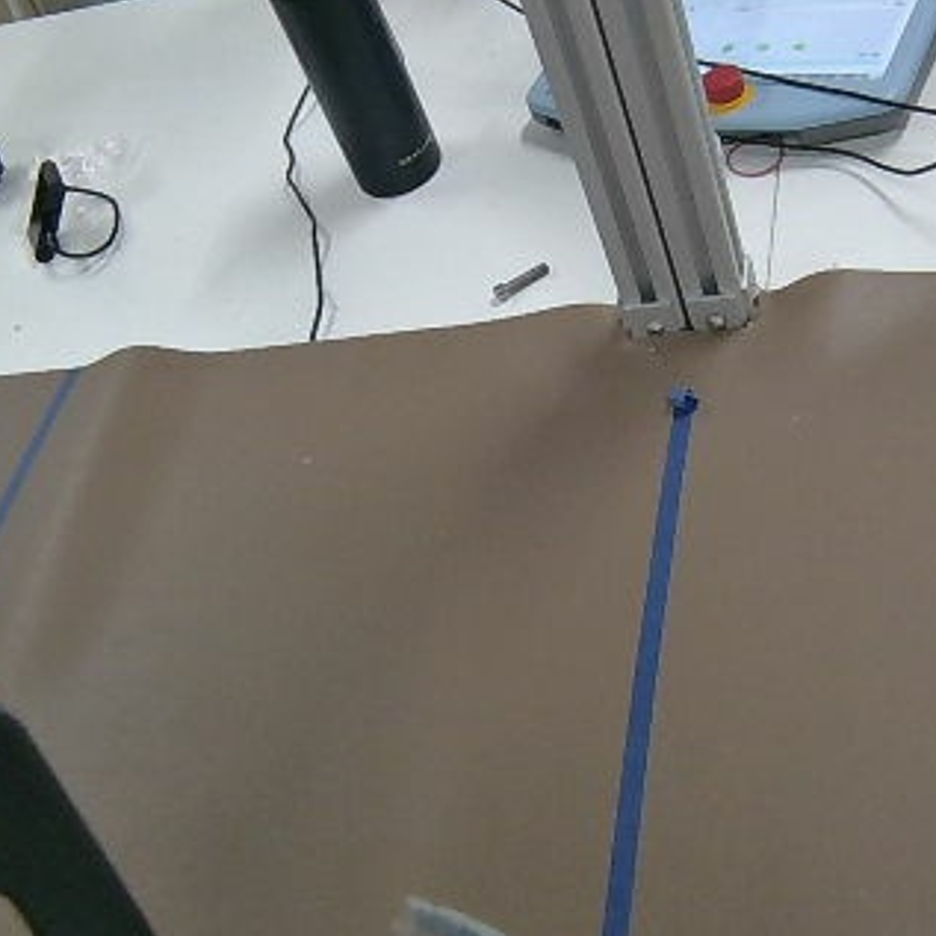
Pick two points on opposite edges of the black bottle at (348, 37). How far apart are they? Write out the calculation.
Real size: about 6.8 cm
Endpoints: (298, 60), (384, 21)
Size in pixels = sqrt((384 - 298)^2 + (60 - 21)^2) = 94 px
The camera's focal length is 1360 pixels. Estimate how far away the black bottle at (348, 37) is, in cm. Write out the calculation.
Distance = focal length * real size / size in pixels = 1360 * 6.8 / 94 = 98.4 cm
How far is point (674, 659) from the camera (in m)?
0.585
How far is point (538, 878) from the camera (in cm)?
53.7
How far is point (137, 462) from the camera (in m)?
0.775
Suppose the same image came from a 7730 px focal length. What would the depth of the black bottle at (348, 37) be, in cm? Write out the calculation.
Distance = focal length * real size / size in pixels = 7730 * 6.8 / 94 = 559.2 cm
